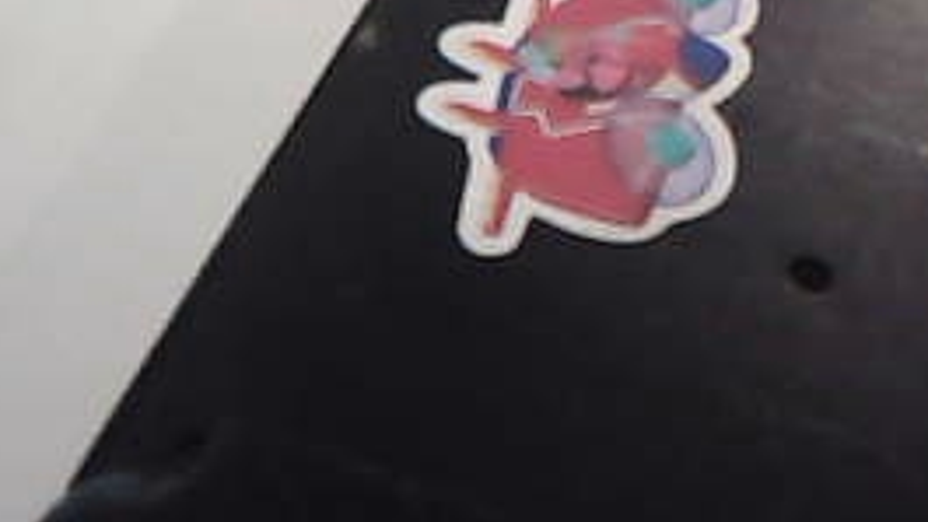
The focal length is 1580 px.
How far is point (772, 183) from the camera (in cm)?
15.9
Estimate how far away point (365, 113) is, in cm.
16.1
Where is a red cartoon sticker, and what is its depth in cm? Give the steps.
Location: (590, 120)
Endpoints: (422, 113), (739, 82)
Size in the image = sqrt((739 - 422)**2 + (113 - 82)**2) = 319 px
Physical size ~ 3.4 cm
Depth = focal length * physical size / size in the image = 1580 * 3.4 / 319 = 16.8 cm
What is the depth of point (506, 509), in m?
0.13
